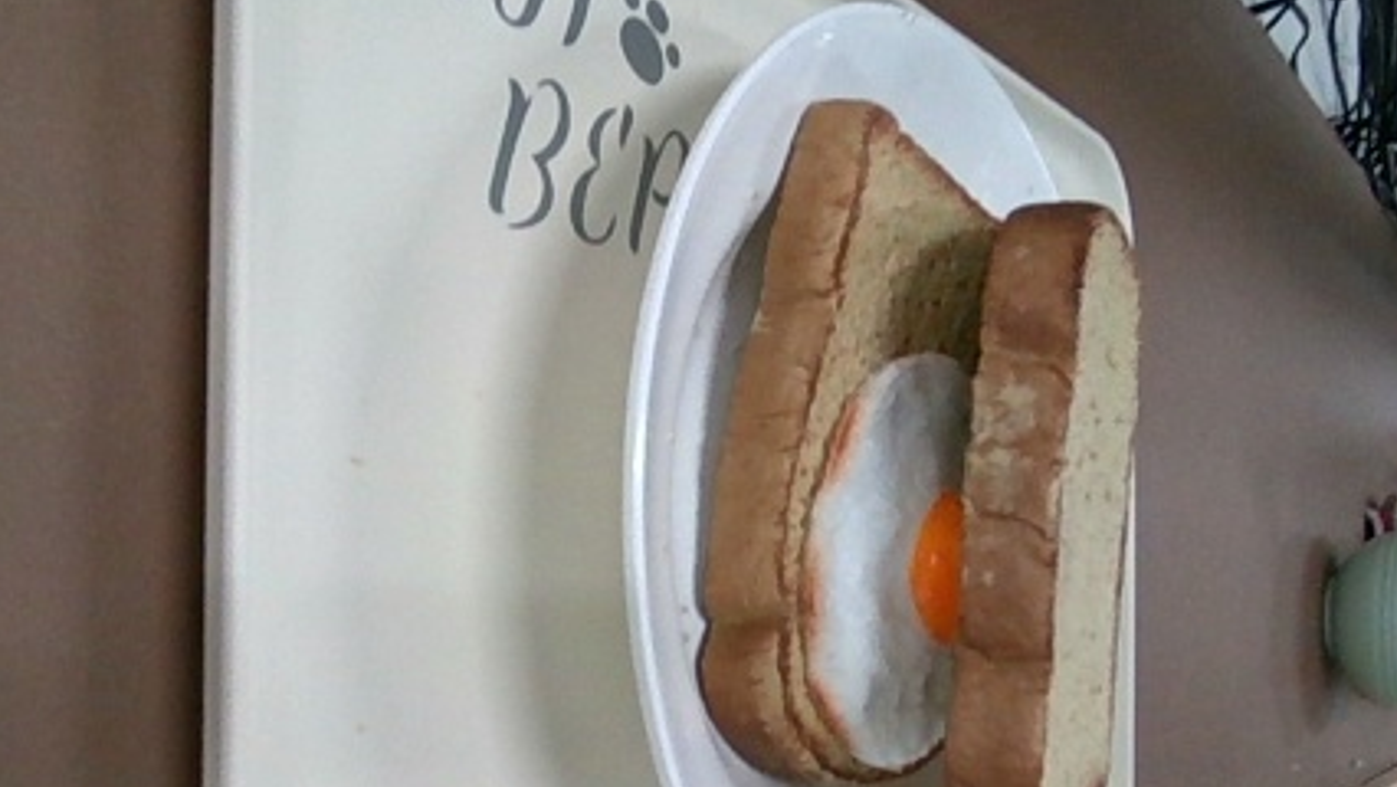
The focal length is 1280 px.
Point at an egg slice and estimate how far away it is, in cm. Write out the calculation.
Position in the image: (883, 526)
Endpoints: (874, 765), (894, 362)
Apparent size = sqrt((894 - 874)^2 + (765 - 362)^2) = 403 px
Actual size: about 8.5 cm
Distance from the camera = focal length * actual size / apparent size = 1280 * 8.5 / 403 = 27.0 cm
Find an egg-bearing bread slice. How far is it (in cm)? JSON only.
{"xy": [1054, 398], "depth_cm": 24.3}
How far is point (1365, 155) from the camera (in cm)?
87.5
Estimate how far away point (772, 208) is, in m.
0.266
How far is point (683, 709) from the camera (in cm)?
24.9
